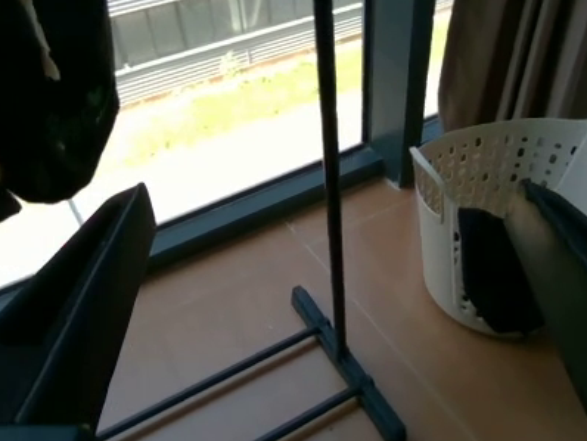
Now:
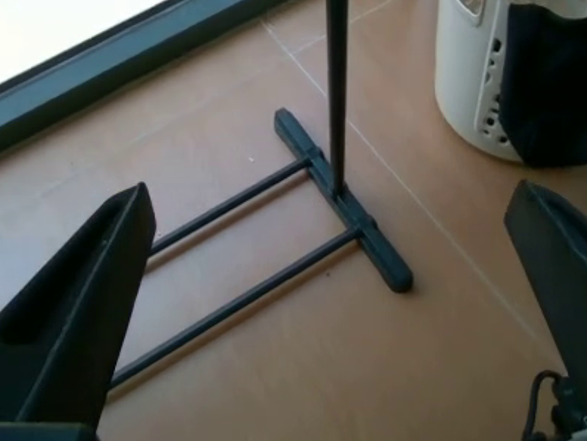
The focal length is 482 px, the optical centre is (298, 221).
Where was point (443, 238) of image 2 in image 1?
[433, 399]
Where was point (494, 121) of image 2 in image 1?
[467, 298]
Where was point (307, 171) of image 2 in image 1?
[316, 338]
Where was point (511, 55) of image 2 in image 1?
[463, 242]
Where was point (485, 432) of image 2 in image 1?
out of view
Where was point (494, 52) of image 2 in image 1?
[456, 241]
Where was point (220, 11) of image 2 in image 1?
[253, 212]
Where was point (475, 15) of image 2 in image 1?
[438, 215]
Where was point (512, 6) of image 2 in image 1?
[460, 209]
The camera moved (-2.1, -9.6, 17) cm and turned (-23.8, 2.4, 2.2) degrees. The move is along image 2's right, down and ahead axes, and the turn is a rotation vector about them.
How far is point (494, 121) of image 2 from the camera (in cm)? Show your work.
Same point in image 1: (467, 298)
Lens distortion: small
Without the rotation = (467, 298) rotated by (23.8, -2.4, -2.2) degrees = (447, 88)
Parallax in x = 447 − 494 = -47 px
Pixels from centre = 447 − 298 = 149 px
Depth = (focal length × move right − pixels from centre × move ahead) / parallax = (482 × (-2.1) − 149 × 17) / (-47) = (-1012.2 − 2533) / (-47) = -3545.2 / (-47) = 75.4 cm
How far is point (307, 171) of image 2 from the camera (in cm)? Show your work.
Same point in image 1: (316, 338)
Lens distortion: small
Without the rotation = (316, 338) rotated by (23.8, -2.4, -2.2) degrees = (296, 134)
Parallax in y = 134 − 171 = -37 px
Pixels from centre = 134 − 221 = -87 px
Depth = (focal length × move down − pixels from centre × move ahead) / parallax = (482 × (-9.6) − (-87) × 17) / (-37) = (-4627.2 − (-1479)) / (-37) = -3148.2 / (-37) = 85.1 cm
